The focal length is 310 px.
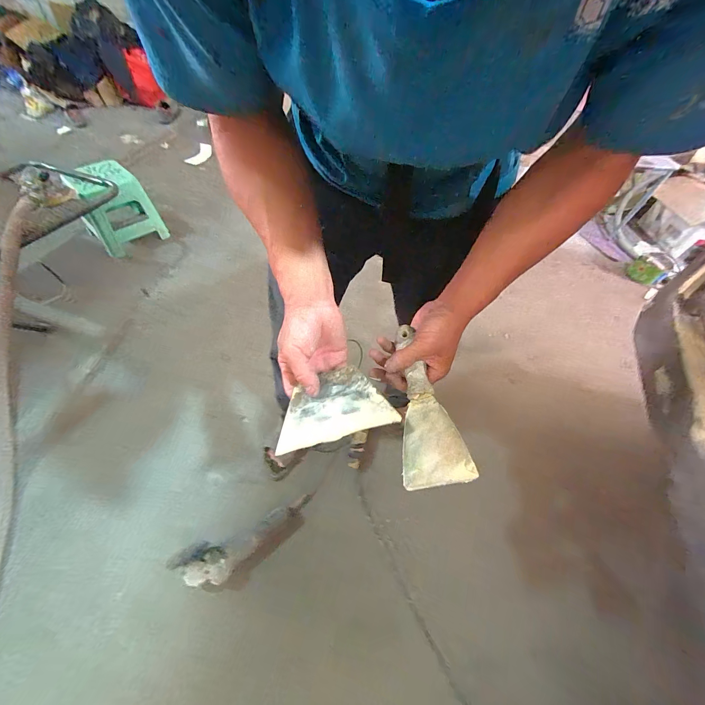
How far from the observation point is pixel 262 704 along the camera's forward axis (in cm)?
65.7

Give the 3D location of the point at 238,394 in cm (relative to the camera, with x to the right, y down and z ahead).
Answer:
(-37.6, 13.9, 103.9)

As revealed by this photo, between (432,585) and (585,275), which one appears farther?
(585,275)

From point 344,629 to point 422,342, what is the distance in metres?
0.779

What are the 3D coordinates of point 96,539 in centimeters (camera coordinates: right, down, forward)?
(-65.7, 47.8, 80.3)

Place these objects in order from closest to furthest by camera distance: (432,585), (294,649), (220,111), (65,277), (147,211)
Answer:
(220,111), (294,649), (432,585), (65,277), (147,211)

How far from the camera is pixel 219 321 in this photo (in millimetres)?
1272

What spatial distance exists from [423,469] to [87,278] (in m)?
1.500

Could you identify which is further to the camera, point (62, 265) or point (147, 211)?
point (147, 211)

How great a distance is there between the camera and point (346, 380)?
37.4 cm

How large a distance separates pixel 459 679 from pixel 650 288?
171.7cm

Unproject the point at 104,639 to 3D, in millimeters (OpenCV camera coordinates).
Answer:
(-546, 629, 688)

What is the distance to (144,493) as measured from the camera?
88.9 cm

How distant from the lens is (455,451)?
33.3 cm

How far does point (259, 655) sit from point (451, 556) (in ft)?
1.699

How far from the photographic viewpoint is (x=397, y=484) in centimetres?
90.9

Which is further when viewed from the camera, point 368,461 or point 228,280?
point 228,280

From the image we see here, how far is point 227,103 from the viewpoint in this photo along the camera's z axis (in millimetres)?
324

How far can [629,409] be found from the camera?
3.347ft

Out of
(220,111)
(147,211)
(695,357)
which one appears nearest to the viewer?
(220,111)

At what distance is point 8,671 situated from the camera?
0.611 meters

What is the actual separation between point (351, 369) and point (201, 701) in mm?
790

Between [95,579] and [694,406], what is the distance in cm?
133.7
